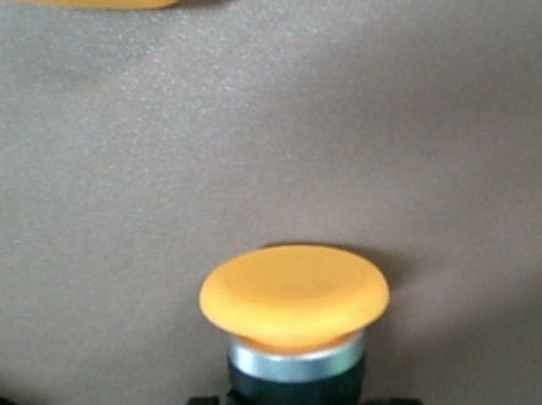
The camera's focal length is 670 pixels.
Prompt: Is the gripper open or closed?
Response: Can't tell from this view

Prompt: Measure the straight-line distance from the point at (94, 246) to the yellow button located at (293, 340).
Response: Approximately 0.064 m.

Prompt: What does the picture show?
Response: A yellow-orange mushroom-shaped button with a silver ring and a black base is on a plain grey-brown surface, with part of another yellow object at the top edge.

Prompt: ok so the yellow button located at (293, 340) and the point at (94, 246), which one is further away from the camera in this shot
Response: I'd go with the point at (94, 246).

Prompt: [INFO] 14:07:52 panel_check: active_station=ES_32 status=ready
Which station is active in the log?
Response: The active station is ES_32.

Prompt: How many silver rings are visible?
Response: One

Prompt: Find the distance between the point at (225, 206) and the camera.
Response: Depth: 0.162 m.

